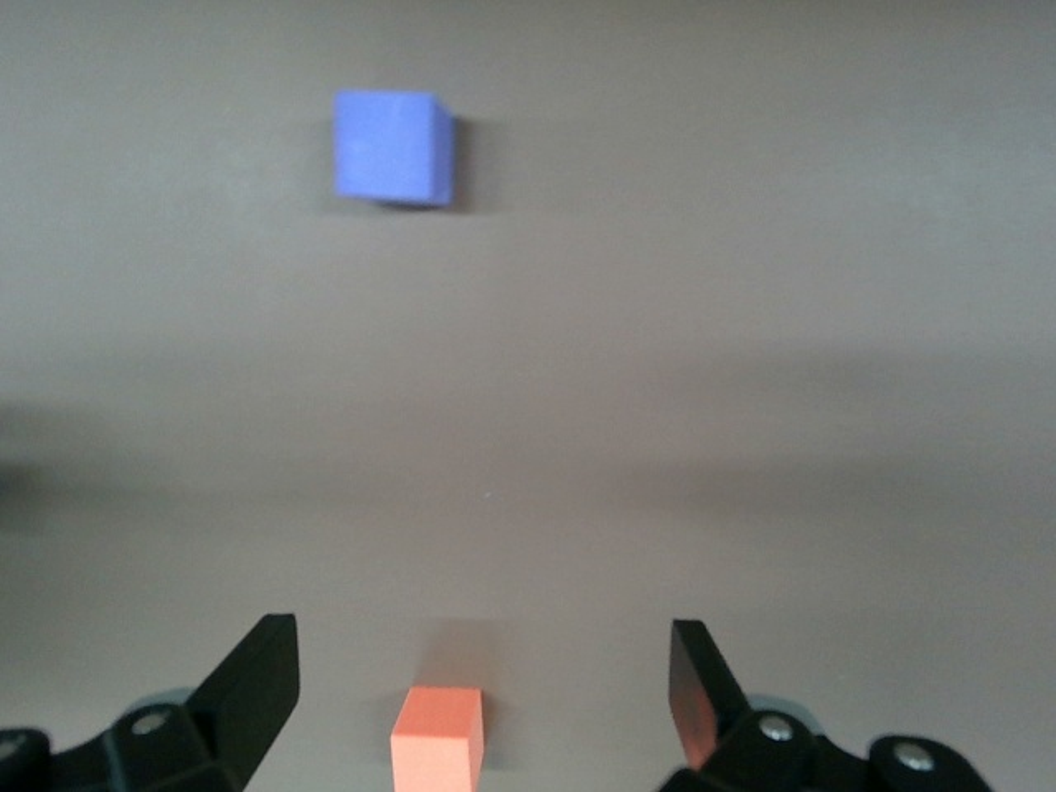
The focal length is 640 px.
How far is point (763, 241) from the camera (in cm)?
43.8
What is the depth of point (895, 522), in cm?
47.8
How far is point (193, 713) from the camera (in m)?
0.114
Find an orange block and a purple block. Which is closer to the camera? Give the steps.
Orange block: pixel (438, 733), depth ≈ 49.3 cm
Purple block: pixel (391, 147), depth ≈ 38.2 cm
Depths: 38.2 < 49.3
Closer: purple block
